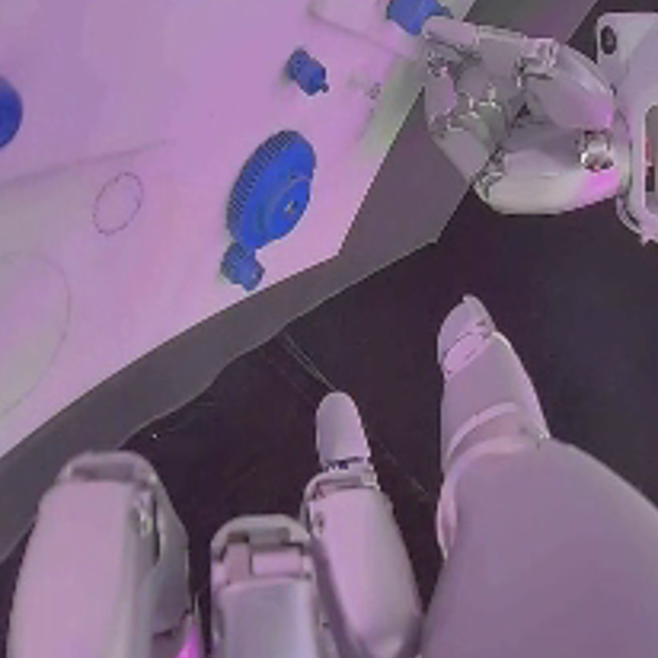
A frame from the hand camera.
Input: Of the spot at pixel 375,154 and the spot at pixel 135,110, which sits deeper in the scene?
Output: The spot at pixel 375,154.
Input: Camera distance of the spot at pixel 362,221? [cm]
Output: 44.0 centimeters.
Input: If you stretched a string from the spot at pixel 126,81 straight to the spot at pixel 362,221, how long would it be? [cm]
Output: 31.7 centimeters.
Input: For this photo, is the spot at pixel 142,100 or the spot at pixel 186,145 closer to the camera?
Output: The spot at pixel 142,100.
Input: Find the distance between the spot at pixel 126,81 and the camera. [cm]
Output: 14.0 centimeters.
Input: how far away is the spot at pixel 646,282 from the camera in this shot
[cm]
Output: 88.7 centimeters.
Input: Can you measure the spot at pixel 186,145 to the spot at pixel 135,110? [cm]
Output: 4.7 centimeters.
